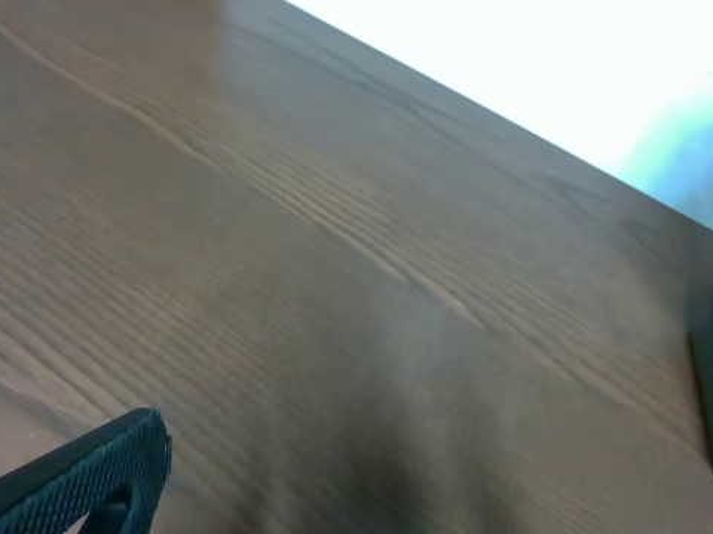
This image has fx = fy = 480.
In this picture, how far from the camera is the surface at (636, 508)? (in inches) 10.0 in.
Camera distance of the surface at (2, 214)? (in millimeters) 288 mm.
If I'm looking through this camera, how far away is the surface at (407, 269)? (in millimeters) 344 mm.
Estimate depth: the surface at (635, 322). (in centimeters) 37.0 cm.
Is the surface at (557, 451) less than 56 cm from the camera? Yes.
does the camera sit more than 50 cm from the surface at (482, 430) No.
